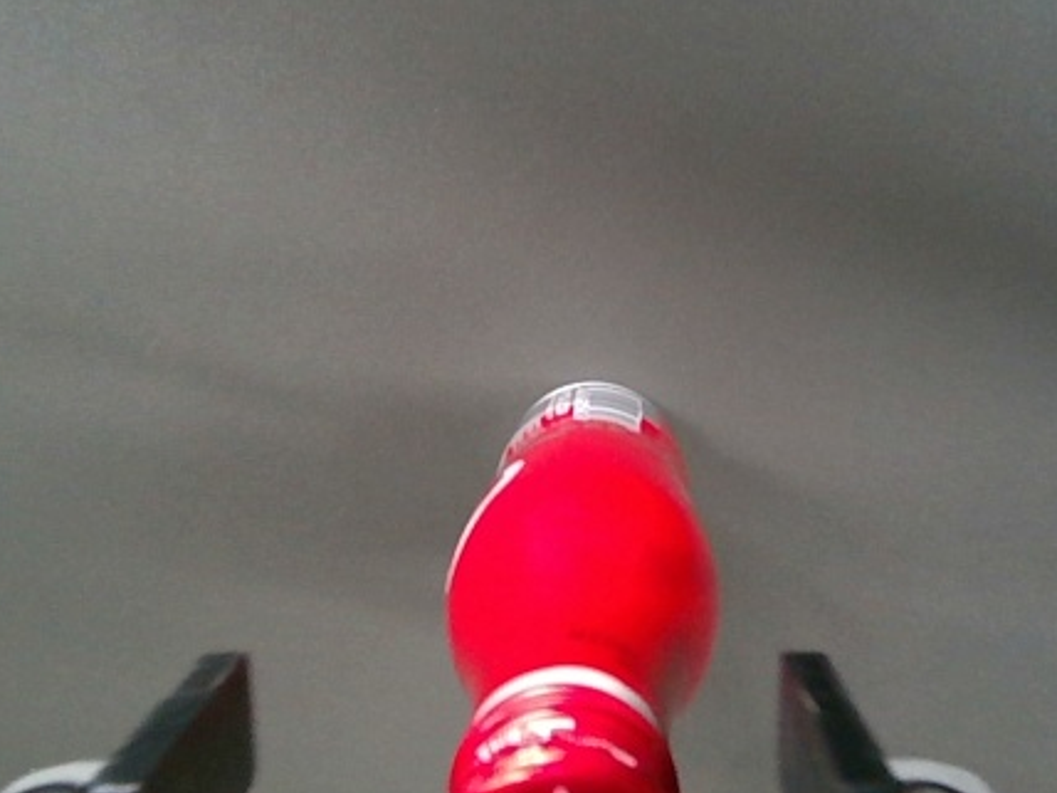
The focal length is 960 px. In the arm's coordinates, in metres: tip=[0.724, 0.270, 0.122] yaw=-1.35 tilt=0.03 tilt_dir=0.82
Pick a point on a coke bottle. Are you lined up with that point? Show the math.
Coke bottle: pixel (584, 670)
Spot straight below the gripper: (504, 674)
Offset right in the picture ≈ 0.013 m
Offset up in the picture ≈ 0.013 m
Picture right, in the arm's axes = (cos(yaw), sin(yaw)) = (cos(-1.35), sin(-1.35)) = (0.219, -0.976)
Picture up, in the arm's axes = (-sin(yaw), cos(yaw)) = (0.976, 0.219)
Move = offset right * picture right + offset up * picture up = 0.013 * (0.219, -0.976) + 0.013 * (0.976, 0.219) = (0.016, -0.010) m
Target = tip + move = (0.724, 0.270) + (0.016, -0.010) = (0.740, 0.260) m
Length of the move = sqrt(0.016^2 + (-0.010)^2) = 0.019 m
Lined up (within 0.02 m)? 0.019 < 0.02, so yes
